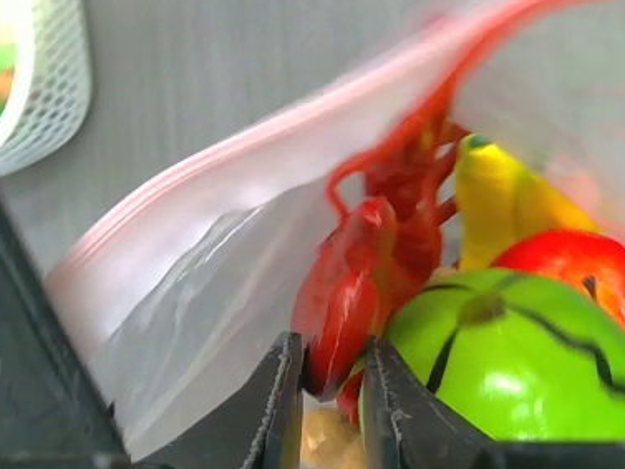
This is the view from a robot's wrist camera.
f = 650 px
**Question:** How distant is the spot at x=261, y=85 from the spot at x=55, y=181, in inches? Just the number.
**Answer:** 8

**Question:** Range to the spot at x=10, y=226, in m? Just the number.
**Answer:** 0.10

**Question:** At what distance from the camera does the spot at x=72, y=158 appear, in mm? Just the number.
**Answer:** 554

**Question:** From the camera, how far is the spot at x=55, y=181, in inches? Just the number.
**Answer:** 22

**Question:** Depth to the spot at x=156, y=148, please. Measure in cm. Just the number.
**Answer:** 51

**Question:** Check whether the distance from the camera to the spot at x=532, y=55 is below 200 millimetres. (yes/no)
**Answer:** No.

